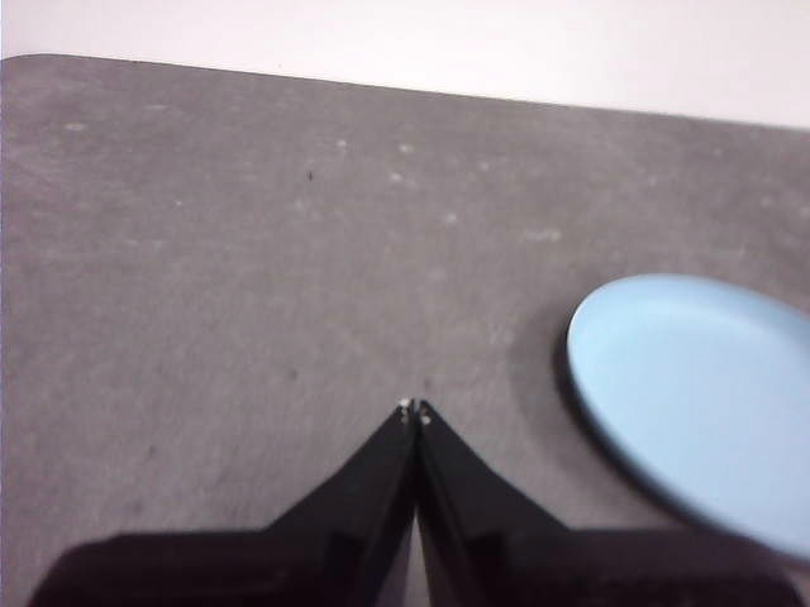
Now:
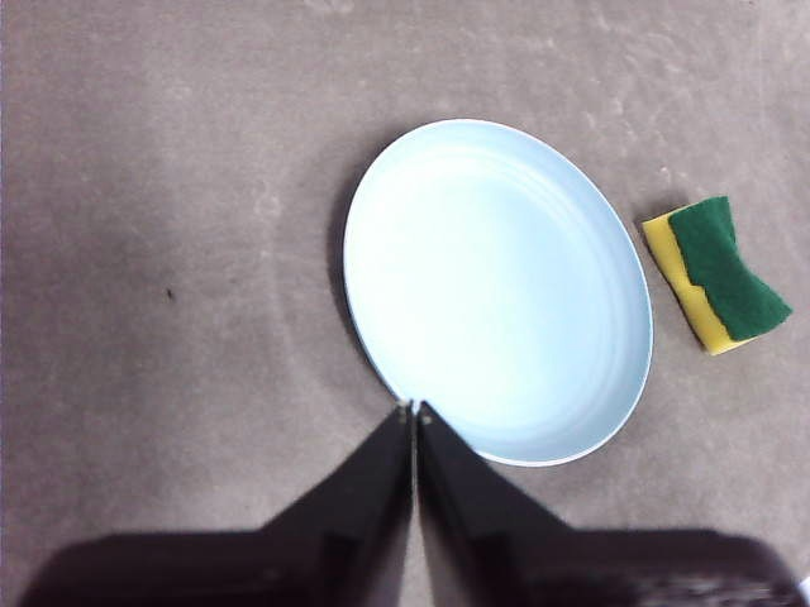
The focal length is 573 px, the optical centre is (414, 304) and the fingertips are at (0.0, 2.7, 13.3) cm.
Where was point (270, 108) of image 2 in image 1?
[501, 285]
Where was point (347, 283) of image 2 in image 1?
[578, 384]
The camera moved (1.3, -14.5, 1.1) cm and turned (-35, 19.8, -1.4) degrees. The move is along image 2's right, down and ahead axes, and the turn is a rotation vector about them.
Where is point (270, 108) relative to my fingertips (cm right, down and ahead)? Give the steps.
In image 1: (501, 285)
Lens distortion: small
Corrected for the turn = (501, 285) rotated by (35, -19.8, 1.4) degrees = (296, -132)
Parallax in y = -132 - 108 = -240 px
Pixels from centre = -132 - 304 = -436 px
Depth = (focal length × move down - pixels from centre × move ahead) / parallax = (573 × (-14.5) - (-436) × 1.1) / (-240) = (-8308.5 - (-479.6)) / (-240) = -7828.9 / (-240) = 32.6 cm
Right of the camera = (x - centre x) × depth / focal length = (270 - 414) × 32.6 / 573 = -8.2 cm
Down from the camera = (y - centre y) × depth / focal length = (108 - 304) × 32.6 / 573 = -11.2 cm
From the fingertips = (right, down, depth) - fingertips = (-8.2, -11.2, 32.6) - (0.0, 2.7, 13.3) = (-8.2, -13.9, 19.3) cm
If I closed now, would that point be between the fingertips? no
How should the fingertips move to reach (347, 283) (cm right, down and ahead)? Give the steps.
In image 1: (578, 384)
Lens distortion: small
Corrected for the turn = (578, 384) rotated by (35, -19.8, 1.4) degrees = (378, 13)
Parallax in y = 13 - 283 = -270 px
Pixels from centre = 13 - 304 = -291 px
Depth = (focal length × move down - pixels from centre × move ahead) / parallax = (573 × (-14.5) - (-291) × 1.1) / (-270) = (-8308.5 - (-320.1)) / (-270) = -7988.4 / (-270) = 29.6 cm
Right of the camera = (x - centre x) × depth / focal length = (347 - 414) × 29.6 / 573 = -3.5 cm
Down from the camera = (y - centre y) × depth / focal length = (283 - 304) × 29.6 / 573 = -1.1 cm
From the fingertips = (right, down, depth) - fingertips = (-3.5, -1.1, 29.6) - (0.0, 2.7, 13.3) = (-3.5, -3.8, 16.3) cm
If I closed now, would that point be between the fingertips? no
